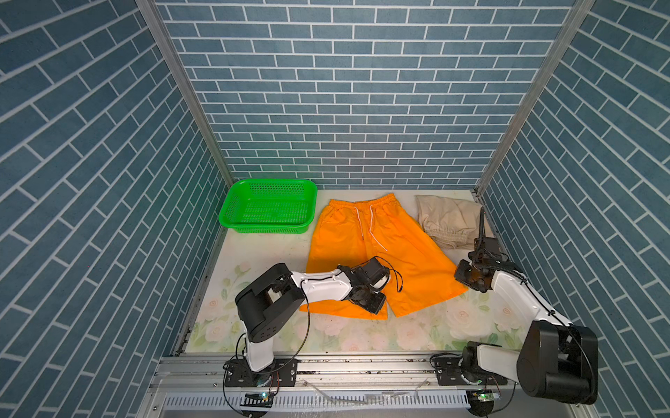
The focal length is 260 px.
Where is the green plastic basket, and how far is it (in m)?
(255, 206), 1.182 m
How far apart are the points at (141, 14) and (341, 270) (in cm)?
90.5
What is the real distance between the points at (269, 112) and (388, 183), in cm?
62.5
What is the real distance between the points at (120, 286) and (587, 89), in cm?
134.3
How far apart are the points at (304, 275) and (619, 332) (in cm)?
78.1
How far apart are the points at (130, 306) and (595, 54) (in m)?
1.41
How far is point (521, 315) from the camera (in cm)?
49.7
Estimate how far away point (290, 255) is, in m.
1.02
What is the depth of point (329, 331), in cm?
83.0
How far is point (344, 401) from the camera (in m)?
0.71
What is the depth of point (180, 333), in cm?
86.9
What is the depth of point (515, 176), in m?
1.02
